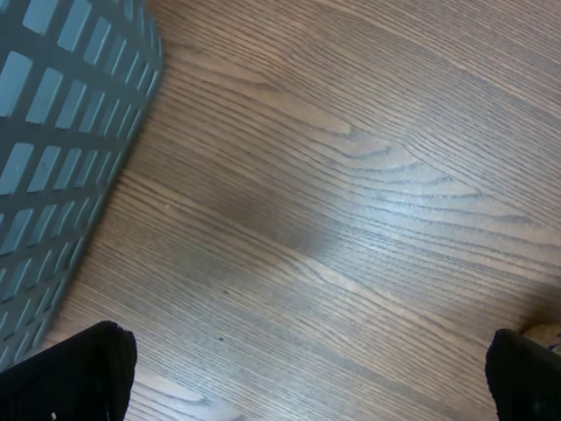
the grey plastic lattice basket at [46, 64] lateral offset from the gripper axis (cm; use signs: + is right): -11
TCP approach distance the grey plastic lattice basket (cm): 11
up/down move to align with the grey plastic lattice basket (tool frame) (cm; use signs: + is up): 6
